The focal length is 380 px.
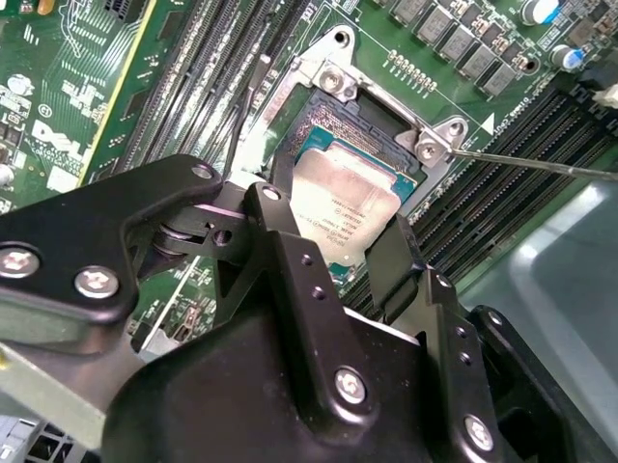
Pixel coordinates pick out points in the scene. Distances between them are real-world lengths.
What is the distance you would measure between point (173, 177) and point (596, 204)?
0.552 feet

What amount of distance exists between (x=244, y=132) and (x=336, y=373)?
11.3cm

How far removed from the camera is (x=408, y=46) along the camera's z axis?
0.14 metres

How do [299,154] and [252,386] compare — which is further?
[299,154]

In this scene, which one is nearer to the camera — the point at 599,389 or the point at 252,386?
the point at 252,386

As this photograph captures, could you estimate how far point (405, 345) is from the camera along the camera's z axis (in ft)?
0.30

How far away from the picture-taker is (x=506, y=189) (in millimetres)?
163

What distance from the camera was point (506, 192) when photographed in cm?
16.3

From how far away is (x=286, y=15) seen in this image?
5.19 inches

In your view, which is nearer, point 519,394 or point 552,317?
point 519,394

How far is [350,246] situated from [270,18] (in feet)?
0.30

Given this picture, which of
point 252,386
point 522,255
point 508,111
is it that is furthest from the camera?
point 522,255

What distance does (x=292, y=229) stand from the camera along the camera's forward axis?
104mm

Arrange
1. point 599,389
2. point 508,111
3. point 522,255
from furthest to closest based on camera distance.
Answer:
point 522,255, point 508,111, point 599,389

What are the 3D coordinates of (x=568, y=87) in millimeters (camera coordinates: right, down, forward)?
(90, -49, 131)

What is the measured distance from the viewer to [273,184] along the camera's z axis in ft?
0.42

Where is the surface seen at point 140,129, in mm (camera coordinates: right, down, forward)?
(-66, -39, 151)

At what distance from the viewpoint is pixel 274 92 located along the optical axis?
0.14 metres

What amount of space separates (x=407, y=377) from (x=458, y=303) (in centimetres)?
4.2

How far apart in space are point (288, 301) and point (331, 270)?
3.83 inches

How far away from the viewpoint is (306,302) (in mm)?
76

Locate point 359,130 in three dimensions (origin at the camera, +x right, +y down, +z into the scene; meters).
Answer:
(0.020, -0.038, 0.150)

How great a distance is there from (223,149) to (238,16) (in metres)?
0.05
